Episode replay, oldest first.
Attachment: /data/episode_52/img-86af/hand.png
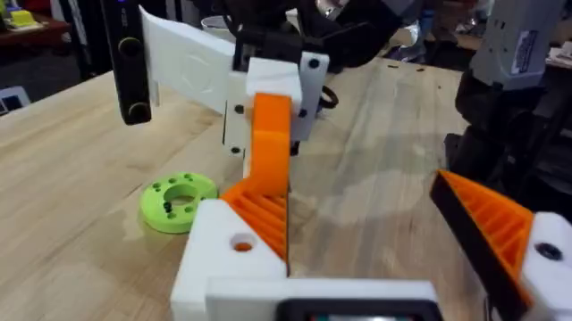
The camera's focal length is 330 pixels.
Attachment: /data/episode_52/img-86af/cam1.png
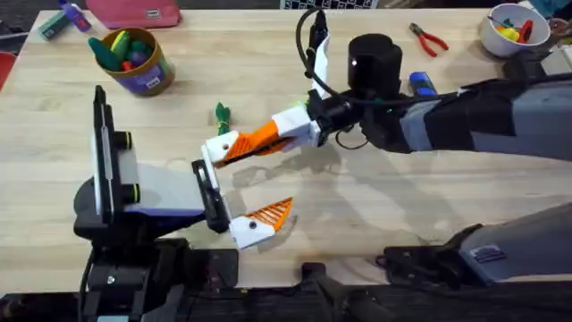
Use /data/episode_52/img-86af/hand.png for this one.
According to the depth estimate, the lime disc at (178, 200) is 15.6 in from the camera.
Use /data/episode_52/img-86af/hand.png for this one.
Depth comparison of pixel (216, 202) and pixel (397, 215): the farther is pixel (397, 215).
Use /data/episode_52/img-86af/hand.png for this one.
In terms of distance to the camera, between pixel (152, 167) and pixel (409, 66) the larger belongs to pixel (409, 66).
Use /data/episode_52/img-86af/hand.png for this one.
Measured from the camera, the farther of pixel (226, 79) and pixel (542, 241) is pixel (226, 79).
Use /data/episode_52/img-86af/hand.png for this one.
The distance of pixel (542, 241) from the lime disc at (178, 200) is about 13.7 in.
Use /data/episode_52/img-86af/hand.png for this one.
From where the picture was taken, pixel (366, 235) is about 14.9 in away.
